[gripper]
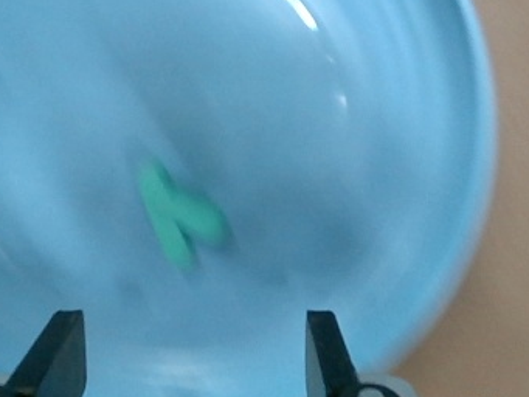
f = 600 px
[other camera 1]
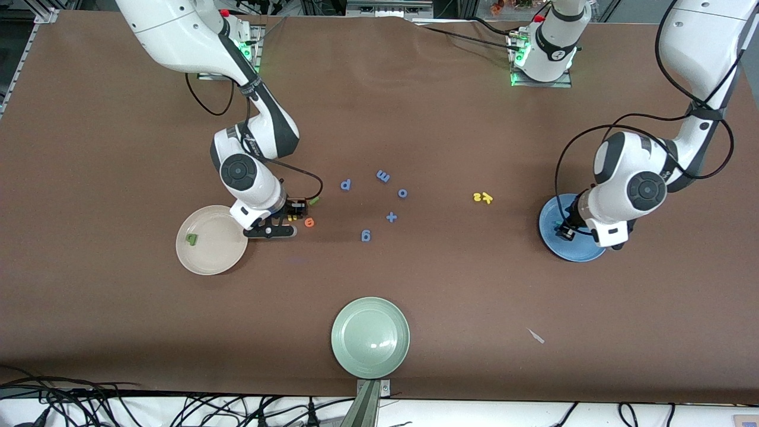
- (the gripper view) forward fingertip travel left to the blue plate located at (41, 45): 0.04 m
